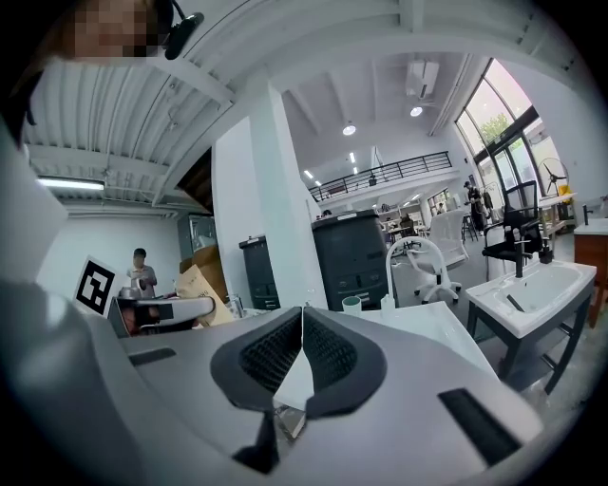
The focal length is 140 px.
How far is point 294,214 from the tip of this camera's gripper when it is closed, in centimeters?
67.2

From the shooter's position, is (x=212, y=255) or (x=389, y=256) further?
(x=212, y=255)

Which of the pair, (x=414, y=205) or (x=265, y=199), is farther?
(x=414, y=205)

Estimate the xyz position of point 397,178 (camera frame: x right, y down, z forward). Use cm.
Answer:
(357.5, -234.2, 474.6)

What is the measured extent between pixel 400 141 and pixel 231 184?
637.9cm

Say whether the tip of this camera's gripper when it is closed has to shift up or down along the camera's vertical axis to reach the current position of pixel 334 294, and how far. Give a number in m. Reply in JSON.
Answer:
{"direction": "down", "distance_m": 0.337}

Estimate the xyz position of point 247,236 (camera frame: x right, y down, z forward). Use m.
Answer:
(-0.672, -0.031, 1.614)

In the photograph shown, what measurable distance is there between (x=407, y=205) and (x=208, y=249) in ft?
21.782

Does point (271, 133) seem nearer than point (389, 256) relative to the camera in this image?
No

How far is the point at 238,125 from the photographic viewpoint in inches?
67.48

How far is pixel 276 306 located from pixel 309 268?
0.604 meters

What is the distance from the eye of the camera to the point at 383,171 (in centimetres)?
506.2

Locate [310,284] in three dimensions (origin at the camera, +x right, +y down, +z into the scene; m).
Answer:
(0.028, 0.241, 0.749)

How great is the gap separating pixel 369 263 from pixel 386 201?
560.2 centimetres

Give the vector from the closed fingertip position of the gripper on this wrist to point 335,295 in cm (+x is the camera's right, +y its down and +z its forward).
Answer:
(22.5, 34.3, 85.4)

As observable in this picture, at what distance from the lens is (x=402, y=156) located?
180.88 inches

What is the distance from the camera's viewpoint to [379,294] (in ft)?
2.979

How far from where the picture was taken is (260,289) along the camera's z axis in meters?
1.229

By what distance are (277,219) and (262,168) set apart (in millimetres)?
346

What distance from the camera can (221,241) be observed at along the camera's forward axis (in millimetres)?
1347

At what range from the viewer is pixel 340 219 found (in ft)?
2.982

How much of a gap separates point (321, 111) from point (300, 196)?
540.2cm

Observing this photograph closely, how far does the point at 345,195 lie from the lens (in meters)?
5.530

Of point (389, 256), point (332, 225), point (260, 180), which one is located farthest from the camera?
point (332, 225)

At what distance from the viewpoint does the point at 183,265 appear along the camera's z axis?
4.417 feet

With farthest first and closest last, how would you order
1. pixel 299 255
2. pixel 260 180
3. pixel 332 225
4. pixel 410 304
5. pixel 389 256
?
pixel 410 304 > pixel 332 225 > pixel 260 180 > pixel 299 255 > pixel 389 256

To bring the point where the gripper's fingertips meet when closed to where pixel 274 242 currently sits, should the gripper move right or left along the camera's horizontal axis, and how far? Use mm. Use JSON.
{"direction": "left", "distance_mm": 166}
